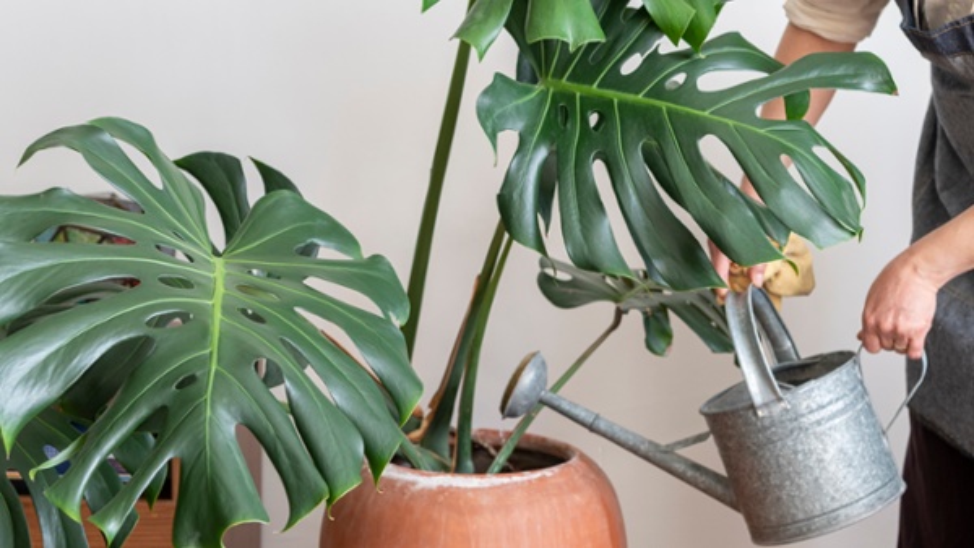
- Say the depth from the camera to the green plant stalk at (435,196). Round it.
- 2.2 m
